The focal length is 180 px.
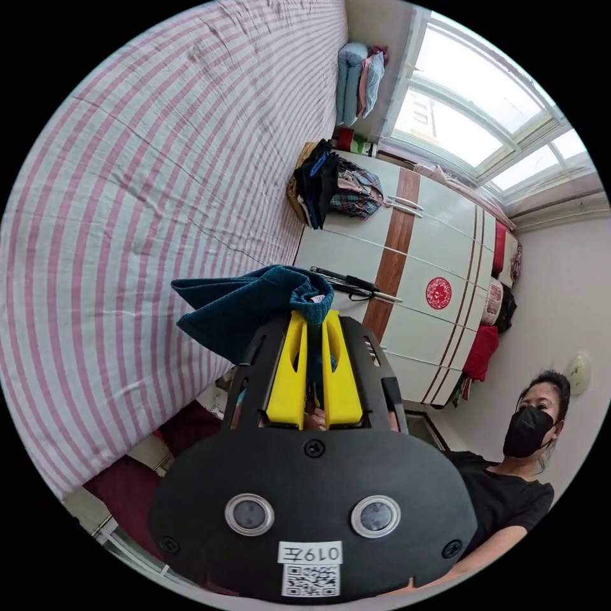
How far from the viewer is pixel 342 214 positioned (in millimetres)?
1623

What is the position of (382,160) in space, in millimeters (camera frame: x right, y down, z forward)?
(902, -1845, 1618)

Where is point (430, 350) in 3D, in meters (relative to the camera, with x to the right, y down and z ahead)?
(1.393, 0.457, 1.746)

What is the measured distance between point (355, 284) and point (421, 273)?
76.4 centimetres

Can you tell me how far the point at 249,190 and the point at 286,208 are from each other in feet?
1.083

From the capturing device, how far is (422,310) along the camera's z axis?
5.576 ft

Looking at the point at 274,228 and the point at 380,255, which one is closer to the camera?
the point at 274,228

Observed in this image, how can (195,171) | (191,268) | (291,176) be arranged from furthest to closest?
(291,176)
(191,268)
(195,171)

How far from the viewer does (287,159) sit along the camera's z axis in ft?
1.741

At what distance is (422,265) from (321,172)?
5.164ft

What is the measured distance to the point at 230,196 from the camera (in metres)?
0.342

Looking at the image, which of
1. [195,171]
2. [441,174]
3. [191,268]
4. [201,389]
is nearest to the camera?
[195,171]

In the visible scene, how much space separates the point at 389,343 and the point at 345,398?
1909 mm

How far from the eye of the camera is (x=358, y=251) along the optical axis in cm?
168.2

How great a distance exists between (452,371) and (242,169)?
8.863ft

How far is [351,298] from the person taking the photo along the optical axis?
169.1 centimetres

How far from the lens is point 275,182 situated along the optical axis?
0.531 meters

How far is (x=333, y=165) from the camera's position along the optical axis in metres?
0.631

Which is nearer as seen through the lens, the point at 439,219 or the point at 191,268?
the point at 191,268

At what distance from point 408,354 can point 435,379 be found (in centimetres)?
58.9

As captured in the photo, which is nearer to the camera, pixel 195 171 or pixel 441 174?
pixel 195 171

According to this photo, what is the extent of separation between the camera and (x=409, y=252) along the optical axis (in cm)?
164.6

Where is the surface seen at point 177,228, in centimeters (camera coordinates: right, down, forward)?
(-22.6, -14.1, 23.9)
